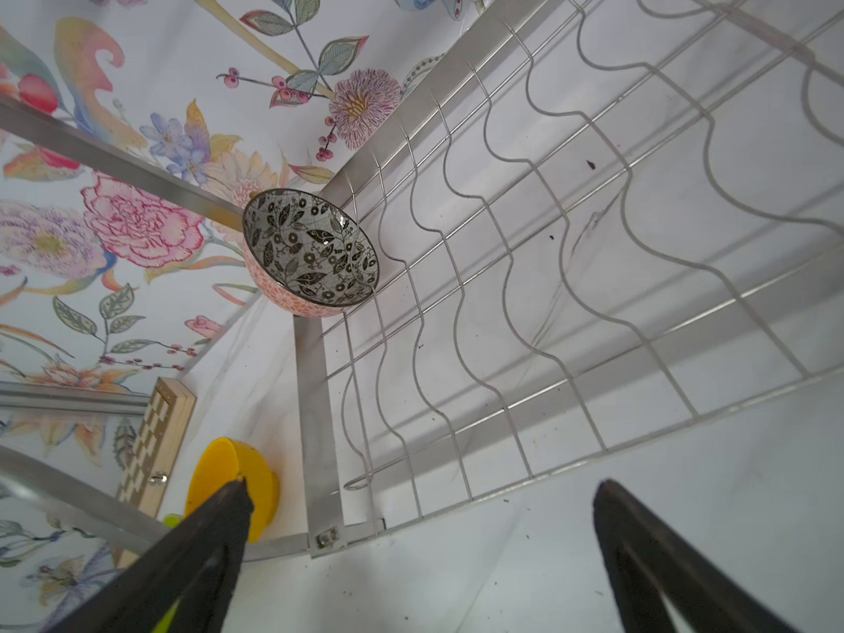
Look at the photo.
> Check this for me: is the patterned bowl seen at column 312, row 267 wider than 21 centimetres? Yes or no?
No
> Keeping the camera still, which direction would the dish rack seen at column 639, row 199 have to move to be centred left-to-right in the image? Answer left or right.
Left
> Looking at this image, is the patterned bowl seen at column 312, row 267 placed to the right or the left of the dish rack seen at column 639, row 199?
Left
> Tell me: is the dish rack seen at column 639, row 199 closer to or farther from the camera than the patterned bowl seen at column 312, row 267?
Closer
